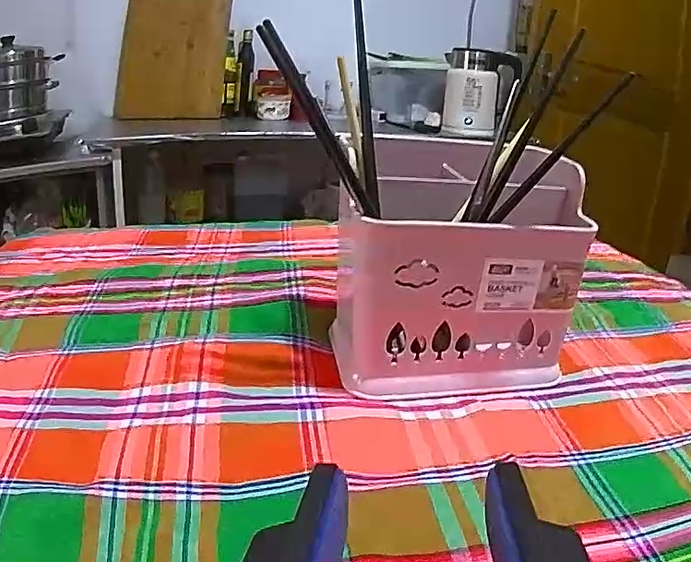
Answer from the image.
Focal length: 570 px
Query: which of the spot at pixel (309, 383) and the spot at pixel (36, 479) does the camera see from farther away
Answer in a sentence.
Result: Ranking the spot at pixel (309, 383) and the spot at pixel (36, 479) by depth, the farther comes out as the spot at pixel (309, 383).
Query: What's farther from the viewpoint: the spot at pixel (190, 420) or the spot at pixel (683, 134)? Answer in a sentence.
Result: Depth comparison of the spot at pixel (190, 420) and the spot at pixel (683, 134): the farther is the spot at pixel (683, 134).
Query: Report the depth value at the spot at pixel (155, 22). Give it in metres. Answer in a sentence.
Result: In camera coordinates, the spot at pixel (155, 22) has a depth of 1.49 meters.
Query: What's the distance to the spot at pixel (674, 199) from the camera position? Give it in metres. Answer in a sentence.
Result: In camera coordinates, the spot at pixel (674, 199) has a depth of 1.92 meters.
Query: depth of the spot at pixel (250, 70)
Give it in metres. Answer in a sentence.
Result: The picture puts the spot at pixel (250, 70) at a depth of 1.62 meters.
